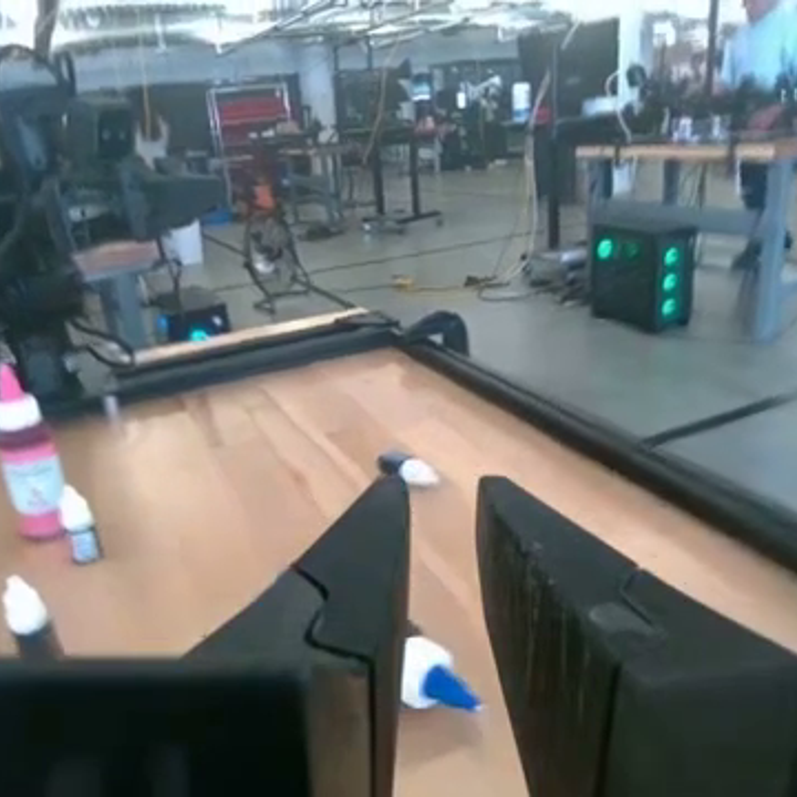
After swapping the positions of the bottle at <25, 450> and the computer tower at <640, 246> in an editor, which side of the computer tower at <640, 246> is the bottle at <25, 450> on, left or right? right
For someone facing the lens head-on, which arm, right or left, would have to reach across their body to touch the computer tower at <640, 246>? right
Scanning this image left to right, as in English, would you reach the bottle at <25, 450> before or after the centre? before
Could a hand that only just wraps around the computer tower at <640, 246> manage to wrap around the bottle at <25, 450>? yes
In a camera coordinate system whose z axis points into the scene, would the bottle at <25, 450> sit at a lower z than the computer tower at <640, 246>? yes
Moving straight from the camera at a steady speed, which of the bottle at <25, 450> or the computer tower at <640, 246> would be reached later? the computer tower
